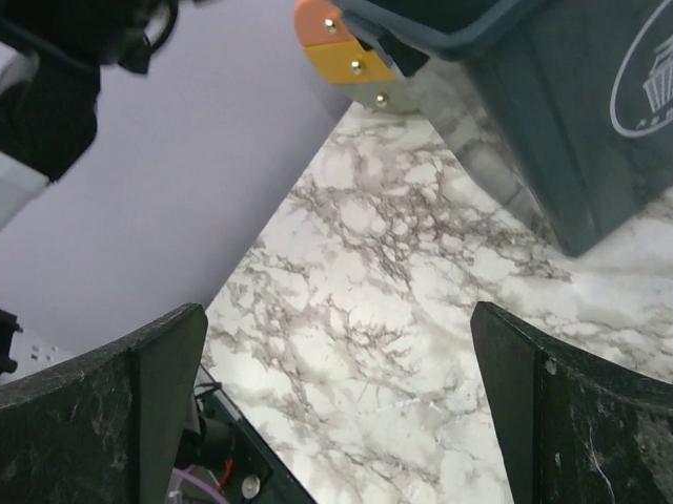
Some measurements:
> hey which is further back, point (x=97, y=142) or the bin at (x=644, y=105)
point (x=97, y=142)
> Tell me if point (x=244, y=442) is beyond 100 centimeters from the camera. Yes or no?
no
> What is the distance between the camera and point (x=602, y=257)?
48.6 centimeters
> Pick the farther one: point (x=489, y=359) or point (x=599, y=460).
point (x=489, y=359)
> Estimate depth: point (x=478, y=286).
55.7 centimeters
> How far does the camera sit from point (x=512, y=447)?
11.1 centimeters
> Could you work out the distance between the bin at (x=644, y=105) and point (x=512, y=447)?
36.1 centimeters
